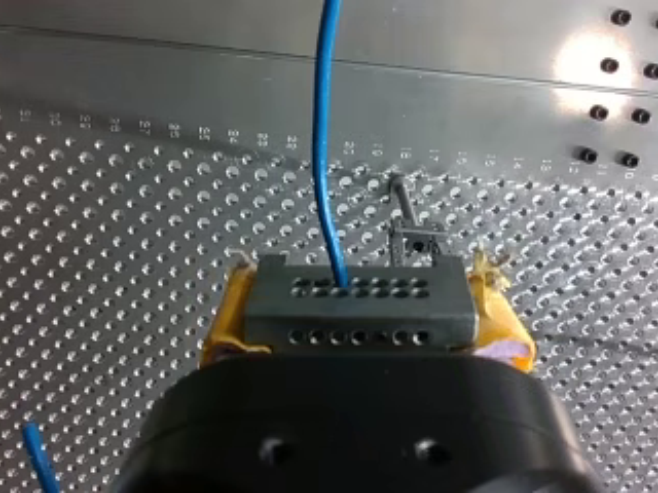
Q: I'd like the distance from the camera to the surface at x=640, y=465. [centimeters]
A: The depth is 52 cm.
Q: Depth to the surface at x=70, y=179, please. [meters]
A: Roughly 0.44 m from the viewpoint.
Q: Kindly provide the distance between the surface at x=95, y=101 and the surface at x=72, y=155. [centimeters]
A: Roughly 4 cm in a straight line.
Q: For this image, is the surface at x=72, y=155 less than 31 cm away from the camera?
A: no
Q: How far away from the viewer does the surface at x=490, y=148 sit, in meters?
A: Around 0.43 m.
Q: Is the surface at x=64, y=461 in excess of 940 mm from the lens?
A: no
